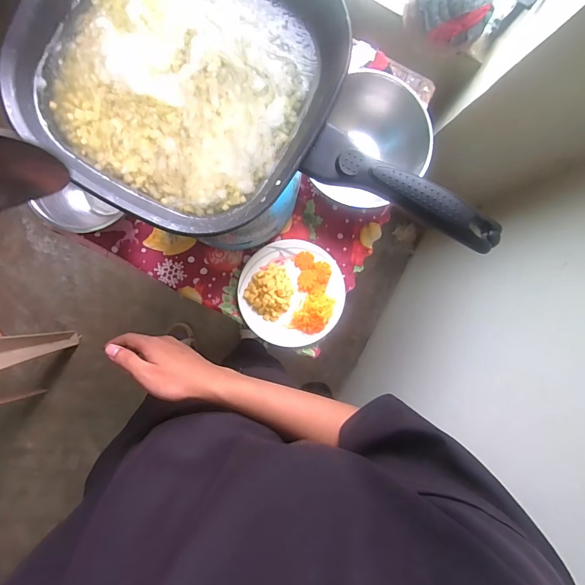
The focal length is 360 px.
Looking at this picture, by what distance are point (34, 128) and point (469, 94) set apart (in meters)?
0.792

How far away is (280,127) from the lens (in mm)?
359

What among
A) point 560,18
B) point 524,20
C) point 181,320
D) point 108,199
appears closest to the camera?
point 108,199

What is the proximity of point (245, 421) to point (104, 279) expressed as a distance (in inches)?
45.31

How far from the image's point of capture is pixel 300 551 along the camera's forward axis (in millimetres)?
199

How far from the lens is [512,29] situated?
2.300ft

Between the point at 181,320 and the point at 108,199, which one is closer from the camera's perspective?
the point at 108,199

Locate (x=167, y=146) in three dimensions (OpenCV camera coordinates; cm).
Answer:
(-12.3, -14.3, 35.1)

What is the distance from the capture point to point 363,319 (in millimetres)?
1445

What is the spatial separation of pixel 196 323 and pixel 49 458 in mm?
759

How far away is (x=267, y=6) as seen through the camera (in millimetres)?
357

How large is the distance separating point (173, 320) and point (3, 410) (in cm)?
67.6

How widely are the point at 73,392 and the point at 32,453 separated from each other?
25.7 cm

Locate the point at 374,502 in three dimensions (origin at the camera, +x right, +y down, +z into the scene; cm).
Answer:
(5.3, 13.7, 23.2)

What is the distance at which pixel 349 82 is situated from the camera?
611 millimetres

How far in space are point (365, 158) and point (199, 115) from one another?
6.63 inches

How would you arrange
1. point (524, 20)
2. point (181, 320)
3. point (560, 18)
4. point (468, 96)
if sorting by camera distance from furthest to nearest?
point (181, 320)
point (468, 96)
point (524, 20)
point (560, 18)

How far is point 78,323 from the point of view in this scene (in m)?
1.336

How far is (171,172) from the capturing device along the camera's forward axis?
35.4 centimetres

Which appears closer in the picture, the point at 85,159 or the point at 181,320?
the point at 85,159

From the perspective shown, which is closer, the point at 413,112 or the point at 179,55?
the point at 179,55

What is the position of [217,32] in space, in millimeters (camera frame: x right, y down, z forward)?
(-74, -257, 353)

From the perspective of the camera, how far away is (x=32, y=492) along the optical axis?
1.350m
